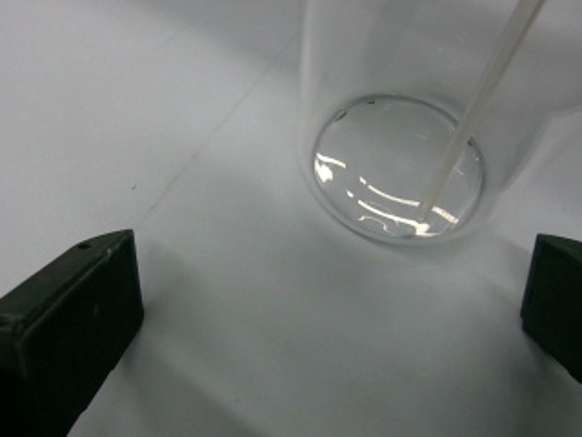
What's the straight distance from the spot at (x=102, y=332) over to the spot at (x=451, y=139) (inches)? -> 4.3 in
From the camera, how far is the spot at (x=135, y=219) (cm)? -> 10.9 cm
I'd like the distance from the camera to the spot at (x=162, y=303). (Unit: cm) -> 9.9 cm
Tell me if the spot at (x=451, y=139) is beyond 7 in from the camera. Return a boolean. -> false
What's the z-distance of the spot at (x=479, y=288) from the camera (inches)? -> 4.0 in
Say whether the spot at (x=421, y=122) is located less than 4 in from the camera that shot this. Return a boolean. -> false
